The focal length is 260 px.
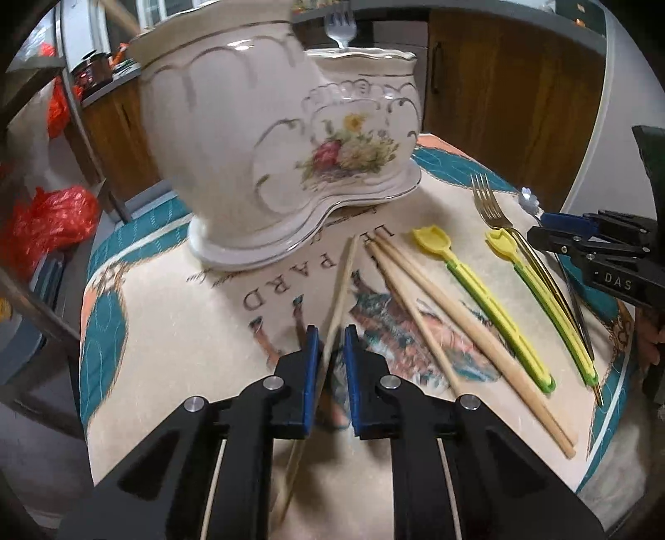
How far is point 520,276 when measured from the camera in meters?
0.143

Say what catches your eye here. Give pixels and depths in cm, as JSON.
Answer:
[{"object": "chopstick", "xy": [343, 286], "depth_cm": 15.0}]

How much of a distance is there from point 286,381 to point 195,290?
10.6 cm

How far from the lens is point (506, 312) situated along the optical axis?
12.2 cm

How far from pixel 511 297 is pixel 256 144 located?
0.550 ft

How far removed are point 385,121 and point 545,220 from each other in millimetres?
174

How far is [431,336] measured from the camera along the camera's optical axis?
0.125m

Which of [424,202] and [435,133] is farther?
[435,133]

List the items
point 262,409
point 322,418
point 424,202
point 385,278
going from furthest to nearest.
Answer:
point 424,202, point 385,278, point 322,418, point 262,409

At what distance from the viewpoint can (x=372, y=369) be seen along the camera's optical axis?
88mm

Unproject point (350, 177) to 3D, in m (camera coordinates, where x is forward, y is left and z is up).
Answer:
(0.153, -0.013, 0.060)

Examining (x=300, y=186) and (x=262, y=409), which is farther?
(x=300, y=186)

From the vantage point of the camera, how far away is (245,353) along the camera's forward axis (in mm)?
127

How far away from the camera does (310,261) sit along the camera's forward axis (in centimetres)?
16.4

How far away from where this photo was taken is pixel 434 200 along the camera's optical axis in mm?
198

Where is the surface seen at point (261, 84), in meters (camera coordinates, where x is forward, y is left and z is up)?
(0.077, 0.026, 0.073)

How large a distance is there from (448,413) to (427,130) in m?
0.715

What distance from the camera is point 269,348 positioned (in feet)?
0.421
